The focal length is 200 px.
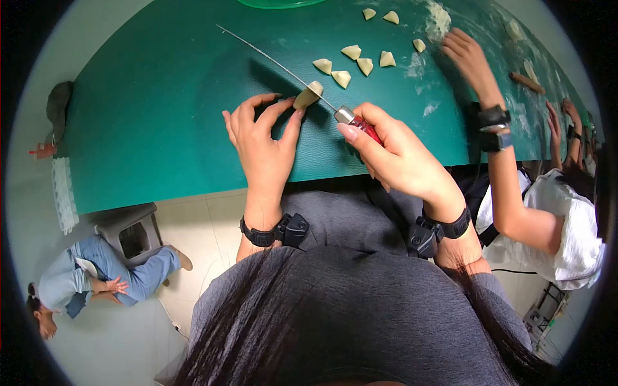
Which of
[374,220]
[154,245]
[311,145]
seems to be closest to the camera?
[311,145]

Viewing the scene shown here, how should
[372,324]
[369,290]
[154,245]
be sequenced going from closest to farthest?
[372,324] < [369,290] < [154,245]

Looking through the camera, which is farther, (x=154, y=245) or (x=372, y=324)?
(x=154, y=245)

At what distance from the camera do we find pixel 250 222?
11.19 inches

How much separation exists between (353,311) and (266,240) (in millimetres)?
173

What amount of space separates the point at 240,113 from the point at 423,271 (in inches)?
11.79

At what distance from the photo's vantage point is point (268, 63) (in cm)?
25.9

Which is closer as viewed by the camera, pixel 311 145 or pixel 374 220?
pixel 311 145

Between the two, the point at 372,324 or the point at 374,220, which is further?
the point at 374,220

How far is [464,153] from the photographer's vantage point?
0.276 metres

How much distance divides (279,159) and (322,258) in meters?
0.133

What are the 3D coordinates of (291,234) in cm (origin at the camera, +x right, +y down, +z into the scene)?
(-2.5, 6.3, 29.6)

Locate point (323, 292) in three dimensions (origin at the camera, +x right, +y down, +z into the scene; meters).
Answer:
(0.016, 0.103, 0.188)

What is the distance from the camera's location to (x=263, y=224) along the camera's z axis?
0.920 ft

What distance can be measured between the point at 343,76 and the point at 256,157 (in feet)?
0.555

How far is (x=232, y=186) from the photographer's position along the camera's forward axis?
0.294 m

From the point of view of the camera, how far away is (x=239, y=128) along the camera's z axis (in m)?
0.239

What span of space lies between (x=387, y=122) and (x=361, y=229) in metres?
0.195

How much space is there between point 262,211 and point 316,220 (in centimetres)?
12.4

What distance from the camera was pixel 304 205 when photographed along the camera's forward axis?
0.387 metres

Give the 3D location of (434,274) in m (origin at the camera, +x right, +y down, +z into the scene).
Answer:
(0.147, 0.095, 0.183)

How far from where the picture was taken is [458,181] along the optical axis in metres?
0.439

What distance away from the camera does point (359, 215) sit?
0.338m
